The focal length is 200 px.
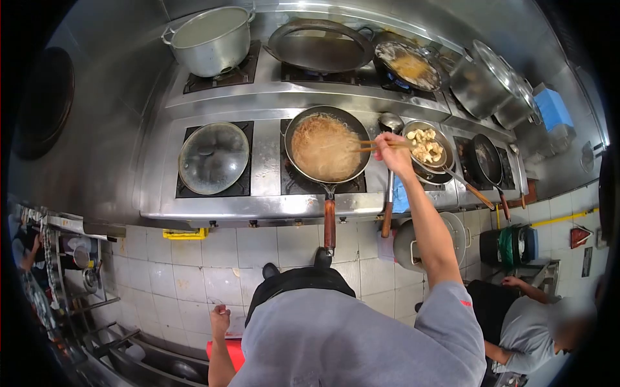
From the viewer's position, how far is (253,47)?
0.67m

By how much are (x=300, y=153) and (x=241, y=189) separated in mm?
236

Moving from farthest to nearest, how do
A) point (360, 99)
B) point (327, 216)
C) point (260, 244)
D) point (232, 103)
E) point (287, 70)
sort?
point (260, 244)
point (360, 99)
point (232, 103)
point (287, 70)
point (327, 216)

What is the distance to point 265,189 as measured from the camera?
66.0 centimetres

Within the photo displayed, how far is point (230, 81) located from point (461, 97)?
3.619 feet

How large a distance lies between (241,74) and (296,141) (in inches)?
14.22

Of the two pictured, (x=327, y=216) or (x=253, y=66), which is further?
(x=253, y=66)

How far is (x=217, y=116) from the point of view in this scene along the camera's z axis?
72.3 cm

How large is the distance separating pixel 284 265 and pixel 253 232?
32.1 cm

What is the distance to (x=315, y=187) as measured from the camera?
66.4 centimetres

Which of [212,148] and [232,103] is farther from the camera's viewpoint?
[232,103]

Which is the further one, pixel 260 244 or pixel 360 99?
pixel 260 244

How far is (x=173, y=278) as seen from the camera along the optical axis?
1150mm

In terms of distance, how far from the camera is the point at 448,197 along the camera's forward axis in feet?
2.43

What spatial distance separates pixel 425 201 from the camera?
0.39 meters

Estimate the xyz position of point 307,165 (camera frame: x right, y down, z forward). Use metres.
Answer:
(-0.015, -0.095, 0.648)

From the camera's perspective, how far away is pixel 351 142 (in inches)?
26.55

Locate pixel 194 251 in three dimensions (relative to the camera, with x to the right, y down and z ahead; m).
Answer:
(-0.877, 0.425, 1.250)

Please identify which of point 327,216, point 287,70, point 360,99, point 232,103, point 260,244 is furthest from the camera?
point 260,244

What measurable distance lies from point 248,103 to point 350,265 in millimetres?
1232

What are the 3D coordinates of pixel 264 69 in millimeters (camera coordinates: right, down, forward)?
(-190, -500, 663)

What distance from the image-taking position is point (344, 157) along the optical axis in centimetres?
66.0

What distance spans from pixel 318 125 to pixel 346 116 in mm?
109
